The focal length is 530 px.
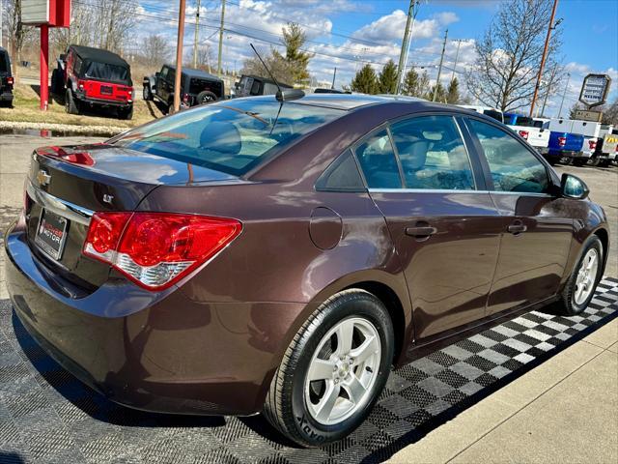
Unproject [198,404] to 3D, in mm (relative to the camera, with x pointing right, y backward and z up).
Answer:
(-427, -2059, -666)

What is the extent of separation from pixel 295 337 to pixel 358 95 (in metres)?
1.74

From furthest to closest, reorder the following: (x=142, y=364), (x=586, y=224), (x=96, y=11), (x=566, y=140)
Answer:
(x=96, y=11), (x=566, y=140), (x=586, y=224), (x=142, y=364)

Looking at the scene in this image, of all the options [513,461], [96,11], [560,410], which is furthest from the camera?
[96,11]

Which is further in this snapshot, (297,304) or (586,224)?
(586,224)

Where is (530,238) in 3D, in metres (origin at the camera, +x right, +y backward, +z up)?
(1.42, -3.42, -0.04)

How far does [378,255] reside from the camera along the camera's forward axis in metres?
2.39

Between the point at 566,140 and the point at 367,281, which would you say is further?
the point at 566,140

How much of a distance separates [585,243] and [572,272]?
0.27 metres

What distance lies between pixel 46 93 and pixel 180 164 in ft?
67.5

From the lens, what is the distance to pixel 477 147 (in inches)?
126

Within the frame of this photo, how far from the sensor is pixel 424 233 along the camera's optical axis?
263cm

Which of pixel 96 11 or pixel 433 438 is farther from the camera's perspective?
pixel 96 11

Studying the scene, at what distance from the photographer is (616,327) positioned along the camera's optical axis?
396 centimetres

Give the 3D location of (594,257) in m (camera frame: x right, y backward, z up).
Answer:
(2.41, -4.50, -0.22)

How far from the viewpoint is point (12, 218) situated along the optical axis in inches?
220

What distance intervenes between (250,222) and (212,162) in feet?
1.72

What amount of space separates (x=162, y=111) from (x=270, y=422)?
25704 mm

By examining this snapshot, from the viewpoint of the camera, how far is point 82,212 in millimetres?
2109

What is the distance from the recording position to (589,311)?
4.74m

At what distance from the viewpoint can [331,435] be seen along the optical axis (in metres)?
2.43

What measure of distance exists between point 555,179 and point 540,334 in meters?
1.21

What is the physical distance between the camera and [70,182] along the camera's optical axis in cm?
221
